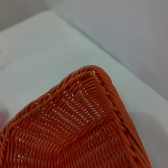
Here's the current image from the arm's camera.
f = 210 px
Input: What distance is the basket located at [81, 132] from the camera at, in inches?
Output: Estimated at 14.7 in.
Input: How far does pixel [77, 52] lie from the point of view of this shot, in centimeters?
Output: About 51.9 cm.
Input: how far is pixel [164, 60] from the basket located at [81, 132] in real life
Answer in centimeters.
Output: It comes to 18.3 cm.
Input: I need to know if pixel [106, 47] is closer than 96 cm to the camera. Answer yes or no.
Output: yes
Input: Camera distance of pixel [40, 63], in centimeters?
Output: Pixel [40, 63] sits about 52.4 cm away.
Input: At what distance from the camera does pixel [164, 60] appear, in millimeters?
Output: Pixel [164, 60] sits about 303 mm away.
